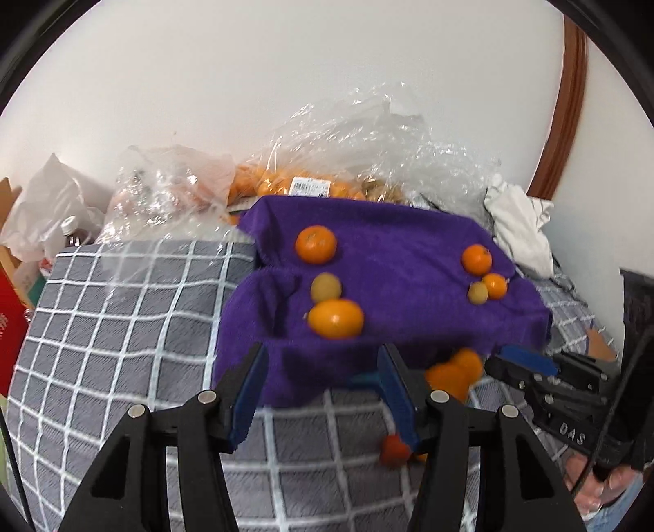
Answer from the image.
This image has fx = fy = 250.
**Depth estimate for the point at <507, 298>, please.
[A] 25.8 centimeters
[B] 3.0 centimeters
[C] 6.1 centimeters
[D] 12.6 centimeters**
[A] 25.8 centimeters

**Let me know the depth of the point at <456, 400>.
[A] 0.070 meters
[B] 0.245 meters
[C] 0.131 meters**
[A] 0.070 meters

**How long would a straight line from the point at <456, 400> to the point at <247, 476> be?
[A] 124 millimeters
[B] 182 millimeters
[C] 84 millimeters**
[A] 124 millimeters

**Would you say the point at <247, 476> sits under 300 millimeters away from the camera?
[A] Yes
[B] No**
[A] Yes

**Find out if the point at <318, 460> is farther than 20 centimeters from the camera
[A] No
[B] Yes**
[A] No

